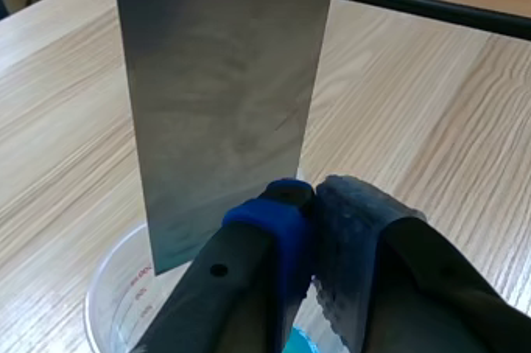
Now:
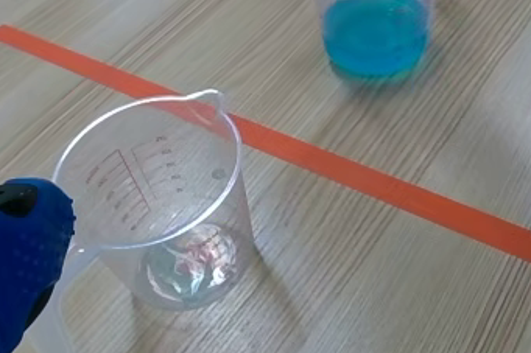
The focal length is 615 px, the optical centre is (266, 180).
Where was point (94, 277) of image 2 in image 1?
out of view
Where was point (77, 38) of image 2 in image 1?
out of view
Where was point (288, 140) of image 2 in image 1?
out of view
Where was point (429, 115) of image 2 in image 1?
out of view
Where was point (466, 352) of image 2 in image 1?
out of view
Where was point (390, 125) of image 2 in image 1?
out of view
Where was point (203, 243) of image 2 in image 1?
out of view
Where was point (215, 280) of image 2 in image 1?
out of view
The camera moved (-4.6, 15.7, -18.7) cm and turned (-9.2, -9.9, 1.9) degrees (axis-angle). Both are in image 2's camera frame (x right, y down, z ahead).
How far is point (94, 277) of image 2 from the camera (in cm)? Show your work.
Match in image 1: out of view, so can't triangulate
Estimated depth ≈ 36.2 cm
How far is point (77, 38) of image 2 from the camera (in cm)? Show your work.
Match in image 1: out of view, so can't triangulate
Estimated depth ≈ 53.3 cm
